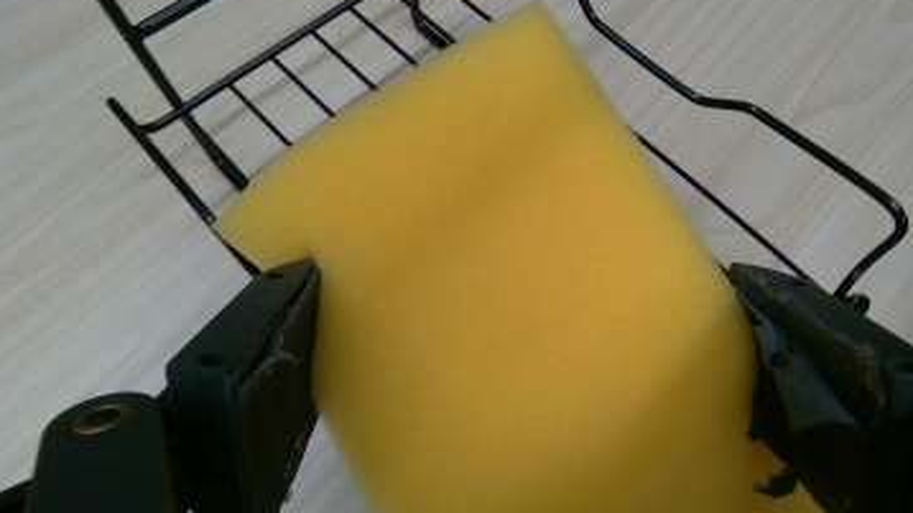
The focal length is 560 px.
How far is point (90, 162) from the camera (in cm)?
21.2
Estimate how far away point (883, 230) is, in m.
0.22
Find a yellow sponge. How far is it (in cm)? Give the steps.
Location: (534, 348)
Edge pixels: (369, 493), (721, 273)
Size in pixels = √((721 − 369)² + (493 − 273)²) = 415 px
Actual size ≈ 7.1 cm
Depth = focal length × actual size ÷ size in pixels = 560 × 7.1 ÷ 415 = 9.6 cm
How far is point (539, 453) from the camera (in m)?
0.09
